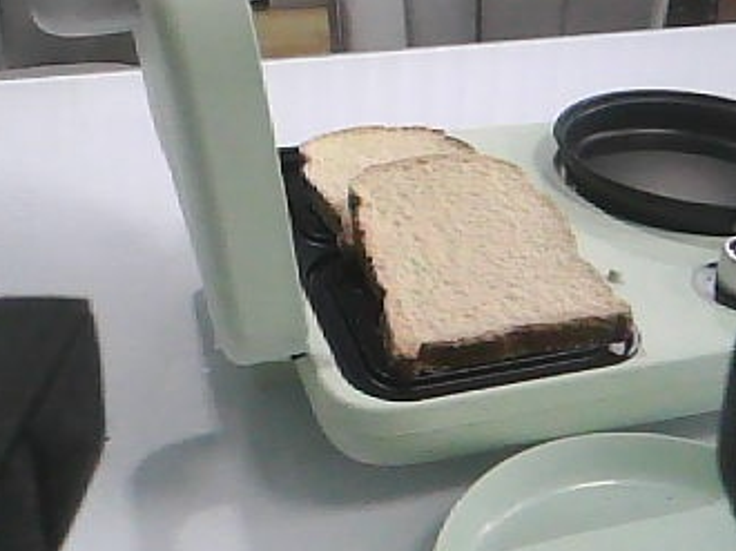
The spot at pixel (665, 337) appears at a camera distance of 0.488 m.
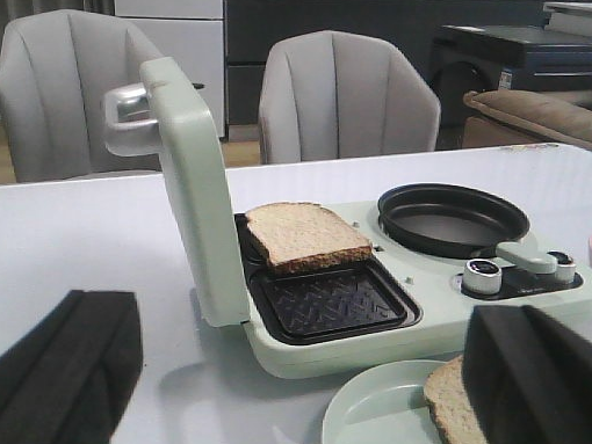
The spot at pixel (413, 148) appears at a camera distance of 1.463 m.
